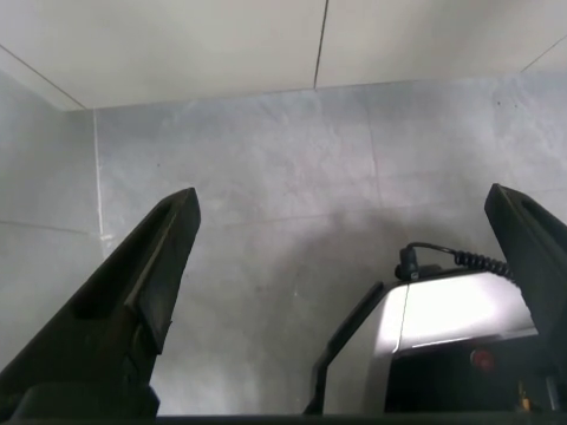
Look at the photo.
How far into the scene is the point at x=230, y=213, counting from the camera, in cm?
78.9 cm
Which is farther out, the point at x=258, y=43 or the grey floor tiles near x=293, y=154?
the grey floor tiles near x=293, y=154
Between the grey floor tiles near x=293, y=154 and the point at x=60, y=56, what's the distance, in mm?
422 mm
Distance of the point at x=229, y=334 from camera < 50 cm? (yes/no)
no
